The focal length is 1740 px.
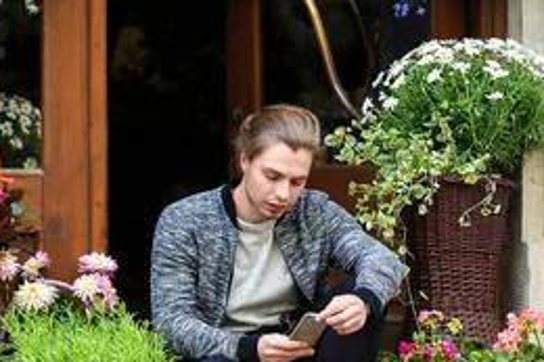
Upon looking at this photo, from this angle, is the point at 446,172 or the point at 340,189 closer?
the point at 446,172

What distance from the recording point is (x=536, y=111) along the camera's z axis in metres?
5.50

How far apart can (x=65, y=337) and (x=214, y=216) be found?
58 centimetres

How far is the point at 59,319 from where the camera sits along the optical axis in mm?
5321

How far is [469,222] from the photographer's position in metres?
5.51

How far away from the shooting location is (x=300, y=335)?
16.0ft

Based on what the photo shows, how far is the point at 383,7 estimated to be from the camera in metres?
6.59

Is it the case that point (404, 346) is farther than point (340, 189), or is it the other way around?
point (340, 189)

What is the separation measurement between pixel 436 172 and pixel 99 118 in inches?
44.4

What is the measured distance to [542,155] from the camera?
5749 mm

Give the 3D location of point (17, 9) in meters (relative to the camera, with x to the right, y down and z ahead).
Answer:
(-0.83, -0.56, 5.69)

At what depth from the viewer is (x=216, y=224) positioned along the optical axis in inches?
205

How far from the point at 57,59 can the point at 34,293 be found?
86 centimetres

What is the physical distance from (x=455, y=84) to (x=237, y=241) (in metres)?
0.87

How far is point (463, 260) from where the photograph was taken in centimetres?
553

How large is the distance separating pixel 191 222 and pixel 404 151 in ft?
2.47

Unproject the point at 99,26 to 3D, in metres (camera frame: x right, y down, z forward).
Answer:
(-0.57, -0.51, 5.71)

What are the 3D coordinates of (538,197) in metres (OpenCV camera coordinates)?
(0.86, 0.06, 5.75)

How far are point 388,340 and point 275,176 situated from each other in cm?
134

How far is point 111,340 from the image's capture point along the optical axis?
5.04 m
